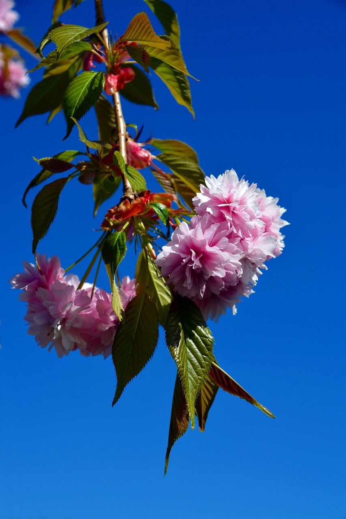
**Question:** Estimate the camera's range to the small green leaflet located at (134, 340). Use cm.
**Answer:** Maybe 45 cm.

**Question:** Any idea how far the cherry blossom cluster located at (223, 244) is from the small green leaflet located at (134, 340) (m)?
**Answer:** ~0.08 m

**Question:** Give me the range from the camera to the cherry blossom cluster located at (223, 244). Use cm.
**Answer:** Approximately 43 cm.

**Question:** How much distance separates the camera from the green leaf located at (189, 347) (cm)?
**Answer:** Estimated at 43 cm.

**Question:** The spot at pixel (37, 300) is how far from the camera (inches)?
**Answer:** Its depth is about 19 in.

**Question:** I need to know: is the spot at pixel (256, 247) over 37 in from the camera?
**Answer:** no

